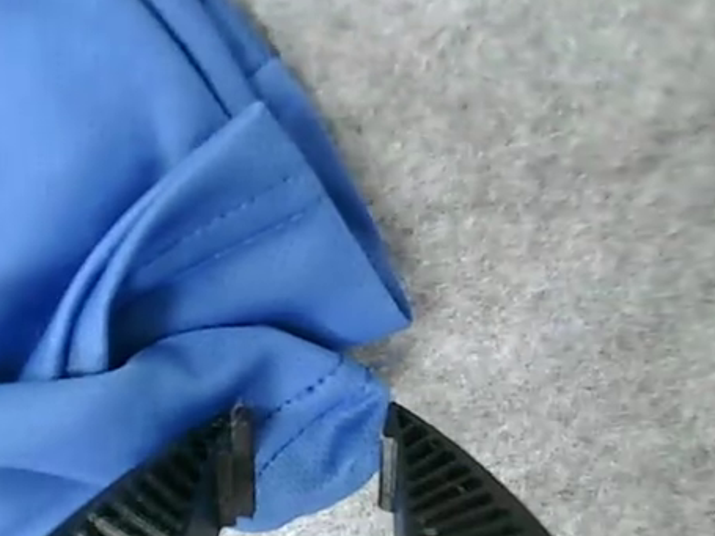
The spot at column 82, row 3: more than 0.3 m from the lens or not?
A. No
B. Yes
A.
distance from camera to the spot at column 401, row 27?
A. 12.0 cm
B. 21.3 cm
A.
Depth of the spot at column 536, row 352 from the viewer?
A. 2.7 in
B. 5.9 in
B.
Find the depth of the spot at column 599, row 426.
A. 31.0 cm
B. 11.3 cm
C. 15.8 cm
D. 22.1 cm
C.
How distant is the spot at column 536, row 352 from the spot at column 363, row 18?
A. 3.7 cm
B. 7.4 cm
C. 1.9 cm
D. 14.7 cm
B.
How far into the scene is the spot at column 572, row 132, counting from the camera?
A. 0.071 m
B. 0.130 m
B.
